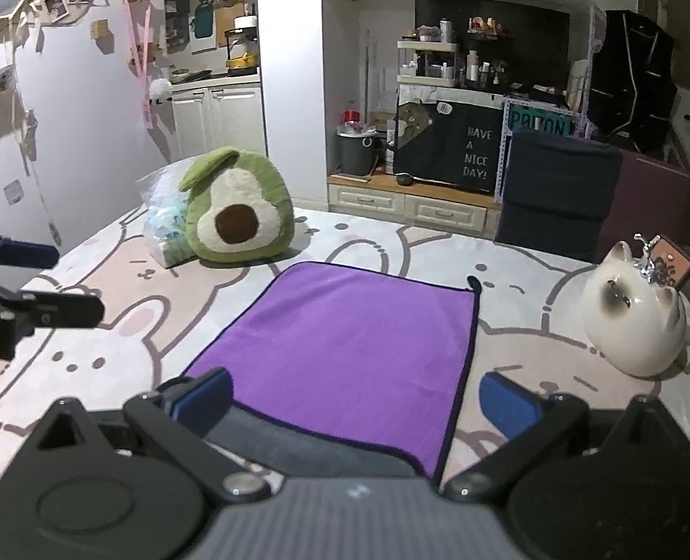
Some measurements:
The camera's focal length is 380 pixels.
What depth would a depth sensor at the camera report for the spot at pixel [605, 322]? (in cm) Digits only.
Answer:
40.0
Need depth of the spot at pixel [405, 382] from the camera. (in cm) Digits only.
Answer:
40.1
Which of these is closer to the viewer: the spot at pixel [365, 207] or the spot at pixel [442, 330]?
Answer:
spot at pixel [442, 330]
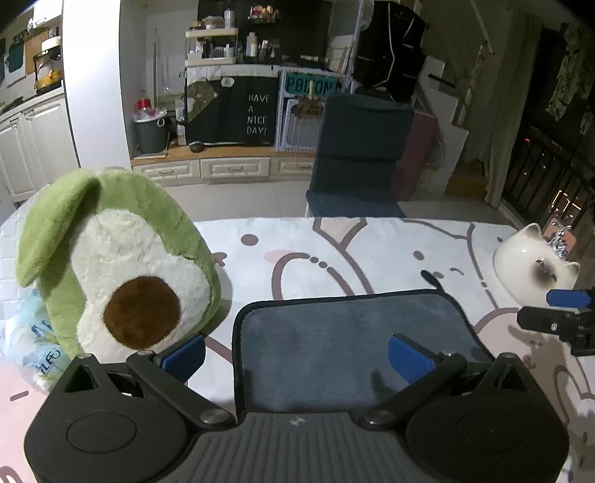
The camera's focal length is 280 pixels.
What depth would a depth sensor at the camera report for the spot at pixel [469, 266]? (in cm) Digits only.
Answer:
41.8
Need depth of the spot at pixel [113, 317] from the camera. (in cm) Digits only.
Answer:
19.1
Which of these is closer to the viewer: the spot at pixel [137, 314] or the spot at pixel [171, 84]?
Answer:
spot at pixel [137, 314]
